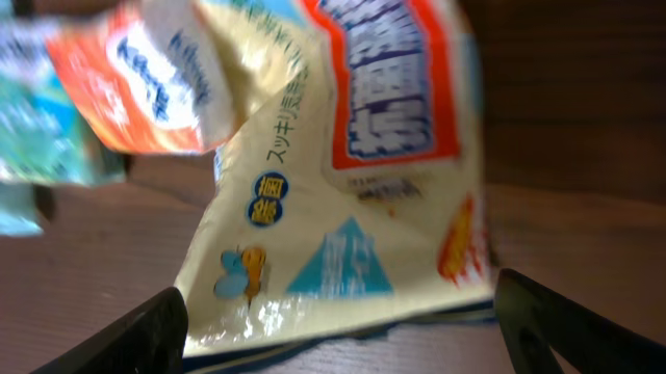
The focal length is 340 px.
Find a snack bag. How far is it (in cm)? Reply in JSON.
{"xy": [338, 245], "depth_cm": 10.1}
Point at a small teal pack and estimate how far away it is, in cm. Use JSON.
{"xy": [54, 154], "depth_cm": 15.4}
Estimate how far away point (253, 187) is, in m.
0.113
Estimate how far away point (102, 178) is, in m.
0.164
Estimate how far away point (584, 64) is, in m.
0.146
